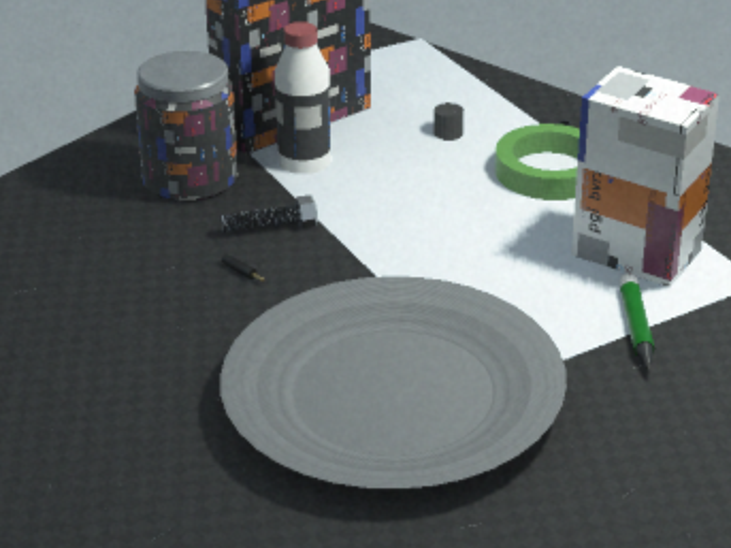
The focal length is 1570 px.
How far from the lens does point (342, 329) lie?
4.232ft

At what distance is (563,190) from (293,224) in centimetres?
25.4

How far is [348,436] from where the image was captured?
3.884 ft

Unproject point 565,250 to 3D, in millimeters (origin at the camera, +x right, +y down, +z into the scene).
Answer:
(178, -20, 1397)

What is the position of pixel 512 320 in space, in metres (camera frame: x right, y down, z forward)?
(0.119, 0.038, 1.278)

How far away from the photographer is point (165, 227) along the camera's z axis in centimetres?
143.8

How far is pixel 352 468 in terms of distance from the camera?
1.140m

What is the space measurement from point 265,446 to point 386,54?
2.268 ft

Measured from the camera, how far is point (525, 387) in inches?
47.87

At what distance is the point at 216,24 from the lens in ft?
4.922

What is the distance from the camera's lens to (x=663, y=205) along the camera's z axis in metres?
1.308

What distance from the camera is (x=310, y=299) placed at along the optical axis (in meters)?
1.305

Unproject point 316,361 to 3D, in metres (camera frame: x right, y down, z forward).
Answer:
(-0.038, 0.069, 1.260)

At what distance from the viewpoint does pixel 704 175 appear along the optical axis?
4.382 ft

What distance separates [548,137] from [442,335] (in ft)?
1.088
